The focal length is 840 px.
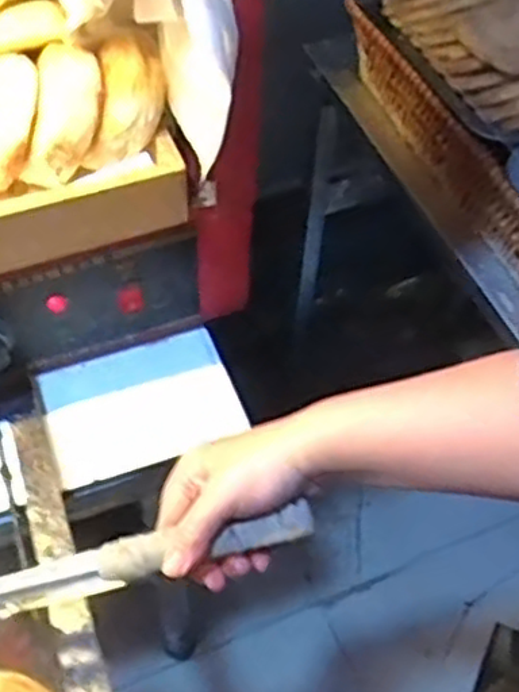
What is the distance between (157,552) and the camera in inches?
19.68

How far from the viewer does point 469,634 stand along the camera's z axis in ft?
4.711

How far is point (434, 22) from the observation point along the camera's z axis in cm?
90.0

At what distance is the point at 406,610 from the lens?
1444 mm

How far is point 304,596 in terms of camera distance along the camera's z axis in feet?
4.704

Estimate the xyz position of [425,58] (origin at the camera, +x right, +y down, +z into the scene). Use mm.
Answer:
(176, -305, 909)

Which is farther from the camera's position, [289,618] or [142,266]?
[289,618]

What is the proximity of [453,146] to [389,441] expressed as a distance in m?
0.490

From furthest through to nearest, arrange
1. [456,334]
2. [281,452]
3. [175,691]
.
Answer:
[456,334], [175,691], [281,452]

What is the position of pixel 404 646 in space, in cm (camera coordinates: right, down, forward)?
(24.6, 51.1, 143.0)

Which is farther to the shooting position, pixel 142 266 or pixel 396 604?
pixel 396 604

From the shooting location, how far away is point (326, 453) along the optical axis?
0.491 m

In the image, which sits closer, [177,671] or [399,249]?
[177,671]

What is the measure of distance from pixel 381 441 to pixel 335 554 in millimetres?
1021

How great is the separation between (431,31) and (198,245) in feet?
1.380

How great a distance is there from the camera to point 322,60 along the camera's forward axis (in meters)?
1.092

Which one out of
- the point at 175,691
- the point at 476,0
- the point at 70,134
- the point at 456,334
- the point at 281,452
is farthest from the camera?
the point at 456,334

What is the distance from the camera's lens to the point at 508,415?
1.468 feet

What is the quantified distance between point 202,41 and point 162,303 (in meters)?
0.264

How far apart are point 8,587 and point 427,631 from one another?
1087 millimetres

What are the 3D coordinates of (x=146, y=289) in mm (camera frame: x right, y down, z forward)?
(-90, -45, 668)

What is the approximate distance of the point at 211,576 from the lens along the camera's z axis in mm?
518

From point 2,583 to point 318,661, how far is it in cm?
101.5
